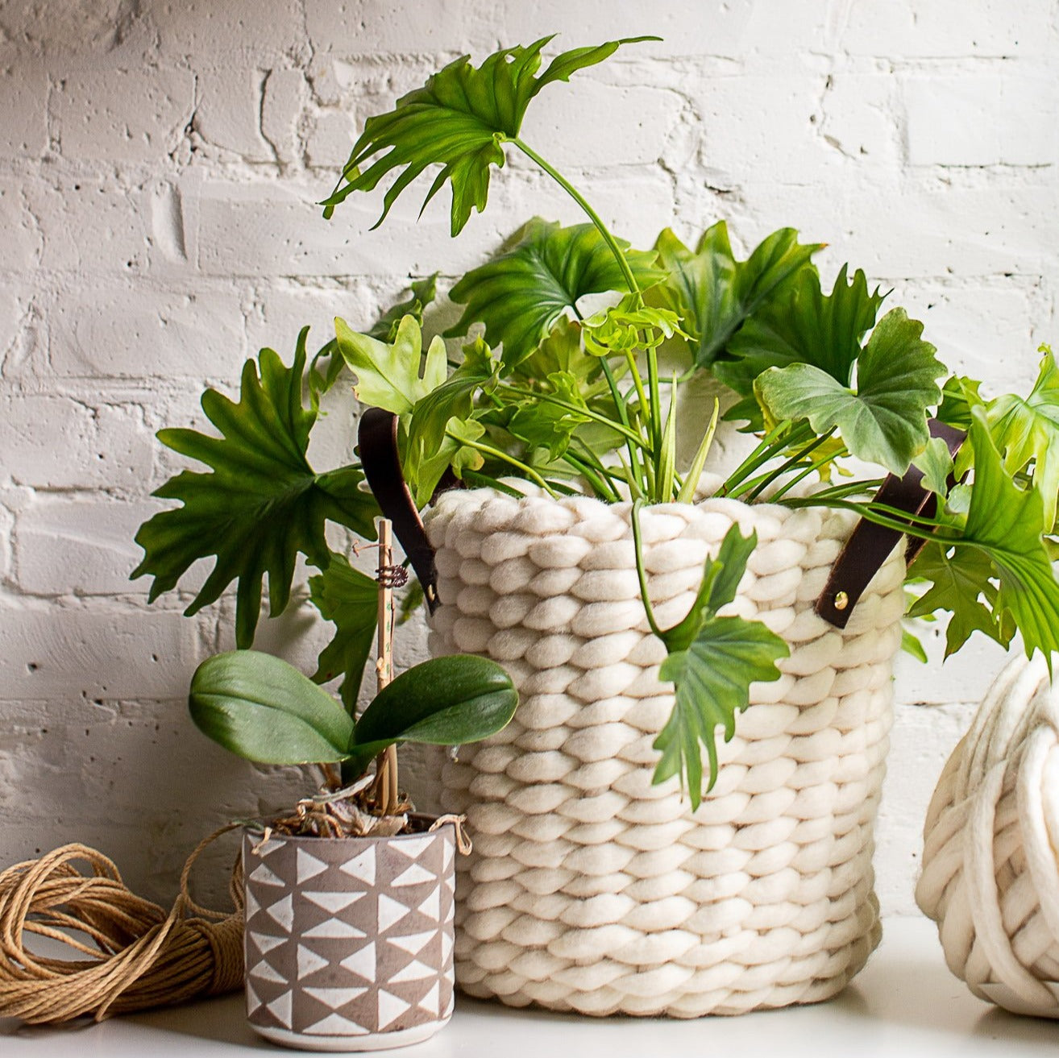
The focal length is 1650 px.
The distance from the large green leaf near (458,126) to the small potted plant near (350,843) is forty-three centimetres.
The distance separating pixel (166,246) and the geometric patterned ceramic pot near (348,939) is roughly fifty-six centimetres.
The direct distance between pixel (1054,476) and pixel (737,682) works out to twenty-four centimetres.
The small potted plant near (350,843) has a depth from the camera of eighty-nine centimetres.
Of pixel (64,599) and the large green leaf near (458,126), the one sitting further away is pixel (64,599).
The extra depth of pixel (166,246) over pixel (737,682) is thirty-six centimetres.
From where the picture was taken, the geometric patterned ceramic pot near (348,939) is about eighty-eight centimetres away.
